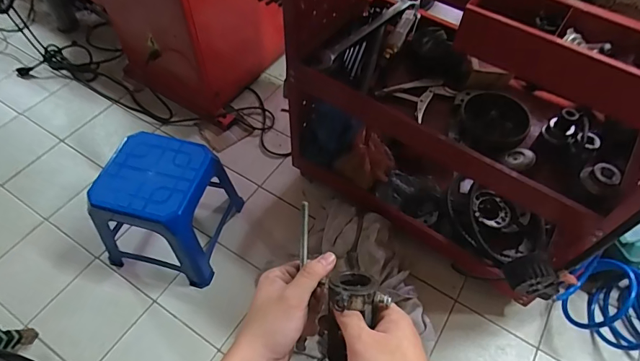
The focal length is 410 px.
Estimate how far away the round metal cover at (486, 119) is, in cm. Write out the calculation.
Edge pixels: (453, 123), (530, 123)
Real span ~ 15.4 cm
Span in the image = 530 - 453 = 77 px
Depth = focal length * real span / span in the image = 410 * 15.4 / 77 = 82.0 cm
